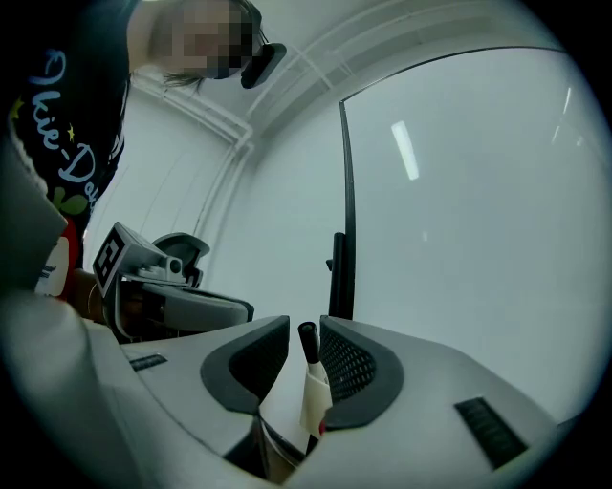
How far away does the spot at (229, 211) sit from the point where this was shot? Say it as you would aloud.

One hundred forty-two centimetres

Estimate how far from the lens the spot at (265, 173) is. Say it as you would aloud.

One hundred thirty-eight centimetres

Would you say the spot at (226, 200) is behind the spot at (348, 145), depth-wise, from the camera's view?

Yes

